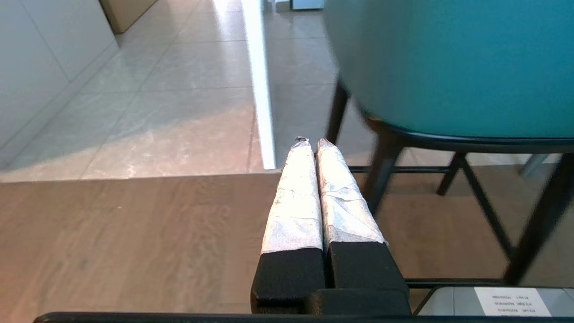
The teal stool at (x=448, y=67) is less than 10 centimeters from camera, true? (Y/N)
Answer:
N
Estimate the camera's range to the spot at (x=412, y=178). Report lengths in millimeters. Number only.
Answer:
1003
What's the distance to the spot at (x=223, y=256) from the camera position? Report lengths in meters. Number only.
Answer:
0.822
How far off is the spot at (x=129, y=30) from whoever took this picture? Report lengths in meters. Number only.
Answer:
2.068
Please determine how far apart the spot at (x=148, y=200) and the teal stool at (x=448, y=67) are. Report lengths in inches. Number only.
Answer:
37.7
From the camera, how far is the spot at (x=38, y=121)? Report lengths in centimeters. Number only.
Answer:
124.1
